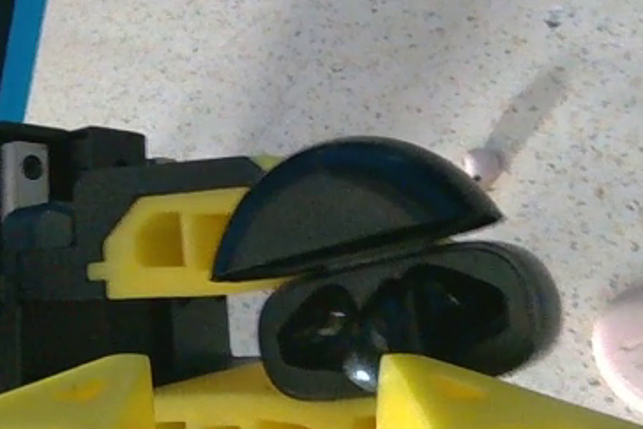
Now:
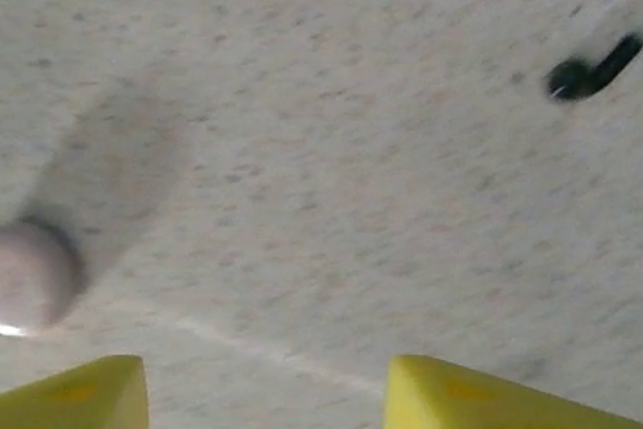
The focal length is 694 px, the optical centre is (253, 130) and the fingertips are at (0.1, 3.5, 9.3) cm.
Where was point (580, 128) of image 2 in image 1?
out of view
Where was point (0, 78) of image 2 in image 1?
[642, 124]
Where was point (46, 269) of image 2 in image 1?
out of view
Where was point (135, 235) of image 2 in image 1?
out of view
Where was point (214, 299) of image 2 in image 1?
out of view
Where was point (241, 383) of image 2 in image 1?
out of view
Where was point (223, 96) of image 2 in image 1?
out of view
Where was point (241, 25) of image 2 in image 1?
out of view
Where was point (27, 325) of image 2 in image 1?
out of view
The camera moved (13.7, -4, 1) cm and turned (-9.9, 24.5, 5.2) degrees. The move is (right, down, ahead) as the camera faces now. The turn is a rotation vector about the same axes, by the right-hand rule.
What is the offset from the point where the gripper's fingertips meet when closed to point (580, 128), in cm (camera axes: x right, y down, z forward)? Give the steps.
Same point in image 1: out of view, so can't triangulate
Depth ~ 22.8 cm
Right of the camera = (x - centre x) * depth / focal length = (580 - 253) * 22.8 / 694 = 10.7 cm
Down from the camera = (y - centre y) * depth / focal length = (128 - 130) * 22.8 / 694 = -0.1 cm
Offset = (right, down, depth) - fingertips = (10.7, -0.1, 22.8) - (0.1, 3.5, 9.3) = (10.6, -3.6, 13.5) cm
Would the fingertips close on that exact spot? no
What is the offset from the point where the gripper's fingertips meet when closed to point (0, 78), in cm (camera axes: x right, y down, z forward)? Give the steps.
Same point in image 1: (642, 124)
Lens distortion: small
Without the rotation = (642, 124) rotated by (9.9, -24.5, -5.2) degrees = (307, -10)
Shift in x = 307 - 0 = 307 px
Pixels from centre = 307 - 253 = 54 px
Depth = (focal length * move right - pixels from centre * move ahead) / shift = (694 * 13.7 - 54 * 1) / 307 = (9507.8 - 54) / 307 = 9453.8 / 307 = 30.8 cm
Right of the camera = (x - centre x) * depth / focal length = (0 - 253) * 30.8 / 694 = -11.2 cm
Down from the camera = (y - centre y) * depth / focal length = (78 - 130) * 30.8 / 694 = -2.3 cm
Offset = (right, down, depth) - fingertips = (-11.2, -2.3, 30.8) - (0.1, 3.5, 9.3) = (-11.3, -5.8, 21.5) cm
Would the fingertips close on that exact spot? no
